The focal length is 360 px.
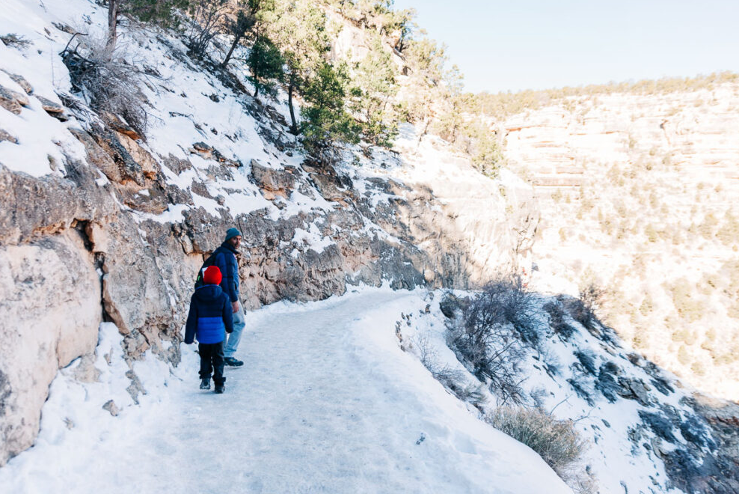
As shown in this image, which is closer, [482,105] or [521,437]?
[521,437]

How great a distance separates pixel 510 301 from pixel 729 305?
102 feet

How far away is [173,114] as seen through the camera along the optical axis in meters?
11.3

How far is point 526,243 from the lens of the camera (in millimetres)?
32663

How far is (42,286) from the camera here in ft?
12.0

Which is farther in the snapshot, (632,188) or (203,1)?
(632,188)

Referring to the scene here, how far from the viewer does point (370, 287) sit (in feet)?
51.4

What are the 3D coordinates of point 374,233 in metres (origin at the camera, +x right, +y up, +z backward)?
(0.24, 0.63, -17.72)

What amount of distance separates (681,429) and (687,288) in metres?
24.0

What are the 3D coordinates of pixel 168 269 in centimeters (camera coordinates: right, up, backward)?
(-380, -43, -694)

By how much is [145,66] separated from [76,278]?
11042mm

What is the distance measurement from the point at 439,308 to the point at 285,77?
13.1 metres

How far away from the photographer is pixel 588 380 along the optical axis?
1684cm

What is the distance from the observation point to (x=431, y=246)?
22671mm

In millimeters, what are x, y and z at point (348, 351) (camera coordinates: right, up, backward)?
(-399, -1963, -6855)

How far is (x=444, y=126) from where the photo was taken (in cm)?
3050

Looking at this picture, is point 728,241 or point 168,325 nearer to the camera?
point 168,325

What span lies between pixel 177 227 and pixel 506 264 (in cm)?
2537

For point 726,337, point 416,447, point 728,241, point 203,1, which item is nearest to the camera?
point 416,447

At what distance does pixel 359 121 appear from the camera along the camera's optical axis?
2084cm

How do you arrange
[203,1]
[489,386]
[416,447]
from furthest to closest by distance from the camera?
[203,1] → [489,386] → [416,447]

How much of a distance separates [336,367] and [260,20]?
1769cm

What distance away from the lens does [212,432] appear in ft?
13.2
